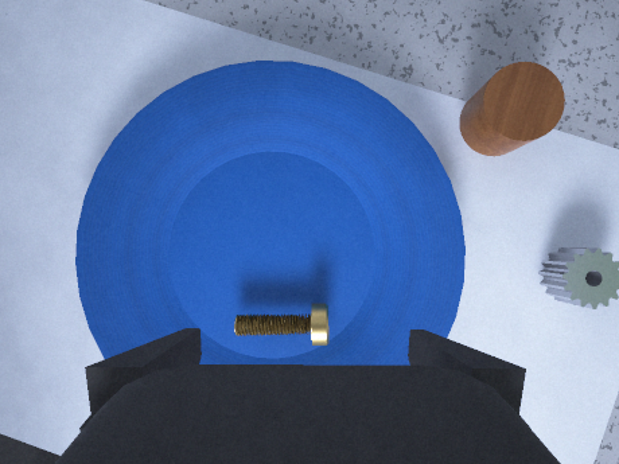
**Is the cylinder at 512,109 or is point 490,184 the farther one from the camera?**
point 490,184

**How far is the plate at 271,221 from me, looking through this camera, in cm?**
21.2 cm

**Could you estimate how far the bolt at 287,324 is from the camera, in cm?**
19.5 cm

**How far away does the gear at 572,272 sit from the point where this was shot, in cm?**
18.8 cm

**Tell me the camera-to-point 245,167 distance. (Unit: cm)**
21.3 cm

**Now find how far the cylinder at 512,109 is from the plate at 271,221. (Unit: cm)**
13.7 cm

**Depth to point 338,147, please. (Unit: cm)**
20.7 cm

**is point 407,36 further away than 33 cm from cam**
no

